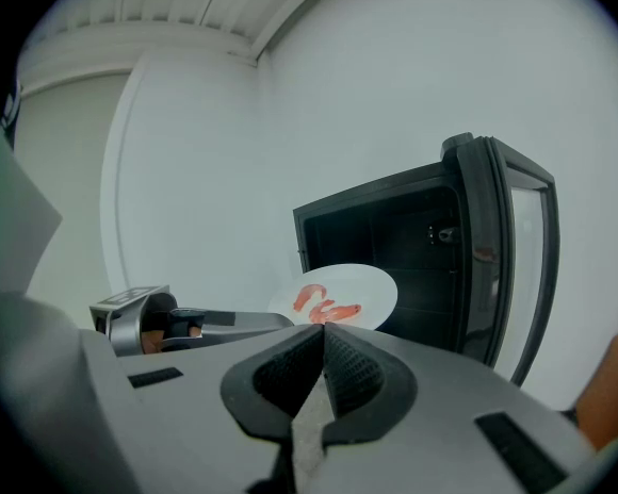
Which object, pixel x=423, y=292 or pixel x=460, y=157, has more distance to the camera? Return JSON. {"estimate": "pixel x=423, y=292"}
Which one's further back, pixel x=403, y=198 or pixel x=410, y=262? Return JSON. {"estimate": "pixel x=410, y=262"}
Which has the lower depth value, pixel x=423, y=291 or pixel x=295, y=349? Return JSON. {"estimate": "pixel x=295, y=349"}
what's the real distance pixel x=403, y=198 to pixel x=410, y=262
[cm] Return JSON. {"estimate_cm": 35.7}
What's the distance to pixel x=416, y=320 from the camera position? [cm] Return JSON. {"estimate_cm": 49.7}
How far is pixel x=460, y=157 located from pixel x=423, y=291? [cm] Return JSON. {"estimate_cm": 48.6}
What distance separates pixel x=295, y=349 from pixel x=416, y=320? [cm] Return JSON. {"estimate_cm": 62.2}
